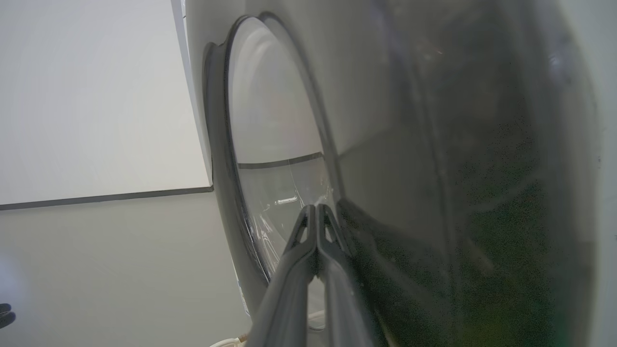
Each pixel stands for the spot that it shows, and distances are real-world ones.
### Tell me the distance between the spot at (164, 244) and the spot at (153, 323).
My estimate is 38.8 centimetres.

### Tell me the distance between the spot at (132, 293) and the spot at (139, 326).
My estimate is 15.2 centimetres.

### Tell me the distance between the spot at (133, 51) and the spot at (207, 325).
My estimate is 113.8 centimetres.

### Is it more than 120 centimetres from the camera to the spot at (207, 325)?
no

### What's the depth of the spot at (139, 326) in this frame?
Looks like 60.2 centimetres.

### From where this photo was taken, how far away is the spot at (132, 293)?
Close to 71.4 centimetres.

